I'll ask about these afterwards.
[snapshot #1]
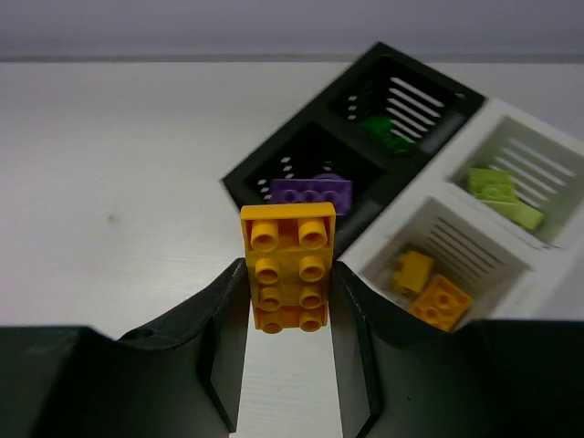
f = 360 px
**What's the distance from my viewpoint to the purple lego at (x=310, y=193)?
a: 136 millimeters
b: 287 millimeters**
b: 287 millimeters

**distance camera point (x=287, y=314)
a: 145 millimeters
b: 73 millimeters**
a: 145 millimeters

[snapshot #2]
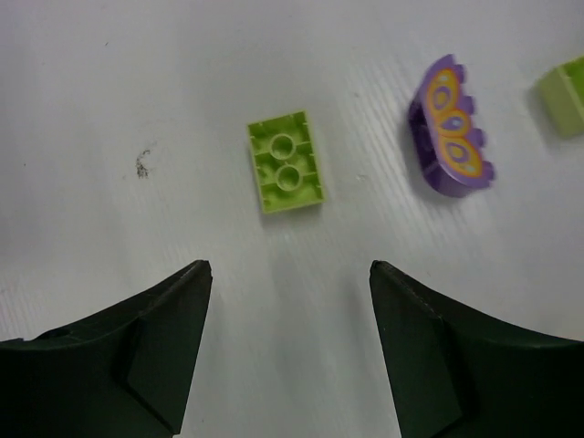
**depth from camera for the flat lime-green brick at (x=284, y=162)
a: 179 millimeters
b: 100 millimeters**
a: 179 millimeters

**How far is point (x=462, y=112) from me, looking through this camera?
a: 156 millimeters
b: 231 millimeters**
a: 156 millimeters

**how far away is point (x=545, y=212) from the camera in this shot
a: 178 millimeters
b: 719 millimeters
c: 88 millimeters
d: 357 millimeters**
a: 178 millimeters

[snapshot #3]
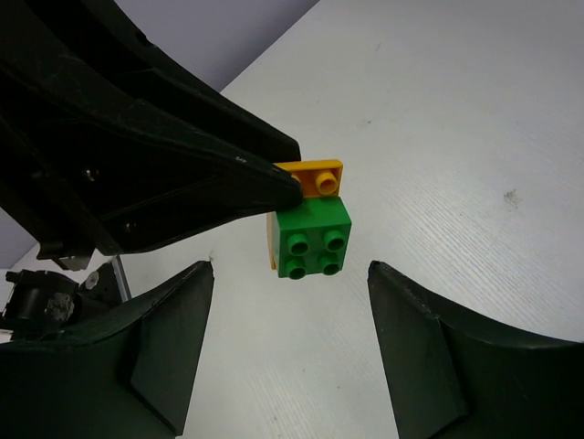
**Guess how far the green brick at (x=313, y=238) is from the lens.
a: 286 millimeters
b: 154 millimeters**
b: 154 millimeters

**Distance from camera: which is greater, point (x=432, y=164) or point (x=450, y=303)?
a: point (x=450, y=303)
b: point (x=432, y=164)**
b: point (x=432, y=164)

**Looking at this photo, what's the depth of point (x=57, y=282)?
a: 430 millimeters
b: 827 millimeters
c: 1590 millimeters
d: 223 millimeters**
a: 430 millimeters

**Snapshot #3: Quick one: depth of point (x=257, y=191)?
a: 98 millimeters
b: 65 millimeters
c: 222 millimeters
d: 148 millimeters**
d: 148 millimeters

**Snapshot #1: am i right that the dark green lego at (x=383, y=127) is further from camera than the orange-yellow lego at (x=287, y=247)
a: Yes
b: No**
a: Yes

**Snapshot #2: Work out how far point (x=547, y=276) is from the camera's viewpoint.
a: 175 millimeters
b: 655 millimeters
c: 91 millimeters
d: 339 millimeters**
a: 175 millimeters

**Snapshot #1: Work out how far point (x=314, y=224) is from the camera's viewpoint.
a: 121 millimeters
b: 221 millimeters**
a: 121 millimeters

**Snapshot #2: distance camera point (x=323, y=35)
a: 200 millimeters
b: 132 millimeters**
a: 200 millimeters

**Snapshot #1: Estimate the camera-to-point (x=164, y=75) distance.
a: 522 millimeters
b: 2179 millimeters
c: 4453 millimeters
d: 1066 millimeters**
a: 522 millimeters

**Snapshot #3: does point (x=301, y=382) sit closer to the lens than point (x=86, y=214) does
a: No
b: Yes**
a: No

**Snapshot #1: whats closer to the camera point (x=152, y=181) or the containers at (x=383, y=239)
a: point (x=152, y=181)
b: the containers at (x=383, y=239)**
b: the containers at (x=383, y=239)

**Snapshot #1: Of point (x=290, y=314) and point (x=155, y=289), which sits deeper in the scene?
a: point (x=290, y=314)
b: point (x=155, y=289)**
b: point (x=155, y=289)

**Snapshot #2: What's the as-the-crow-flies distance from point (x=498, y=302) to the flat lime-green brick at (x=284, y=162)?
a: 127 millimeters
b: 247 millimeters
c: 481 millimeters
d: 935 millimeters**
a: 127 millimeters

